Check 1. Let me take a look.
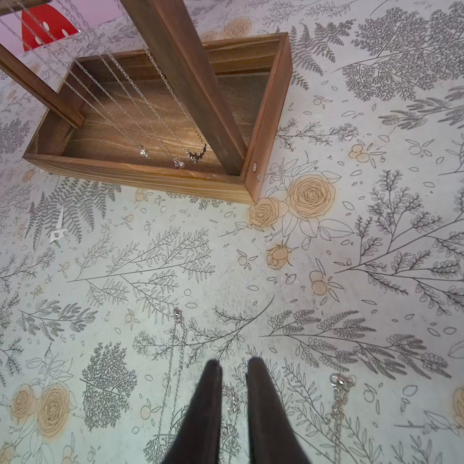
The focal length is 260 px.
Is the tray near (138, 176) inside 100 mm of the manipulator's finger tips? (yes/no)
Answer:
no
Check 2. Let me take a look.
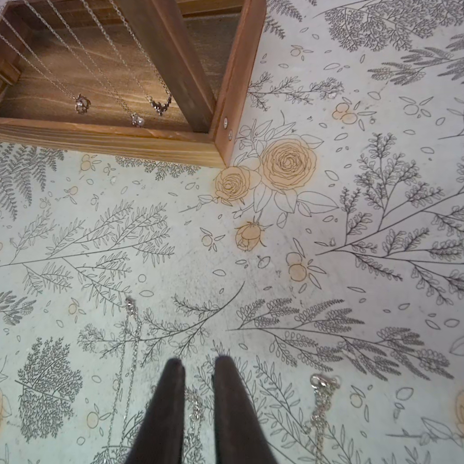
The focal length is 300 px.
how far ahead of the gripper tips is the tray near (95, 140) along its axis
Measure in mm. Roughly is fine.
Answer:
Around 176 mm to go.
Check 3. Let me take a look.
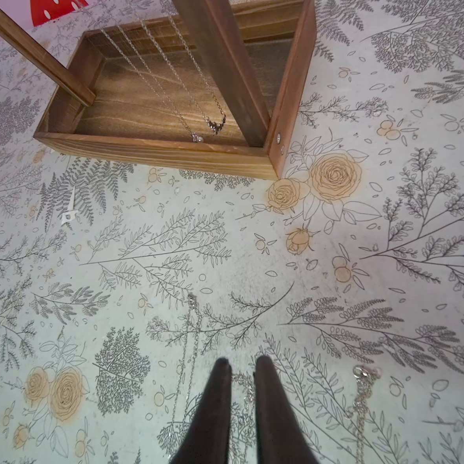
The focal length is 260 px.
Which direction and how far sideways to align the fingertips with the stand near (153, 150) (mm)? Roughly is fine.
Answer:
78 mm to the left, approximately.
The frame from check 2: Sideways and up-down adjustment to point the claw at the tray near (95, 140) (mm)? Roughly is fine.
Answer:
Correction is 83 mm to the left and 23 mm up.
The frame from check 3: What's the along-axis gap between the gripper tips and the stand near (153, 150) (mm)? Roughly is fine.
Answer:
That'd be 170 mm.
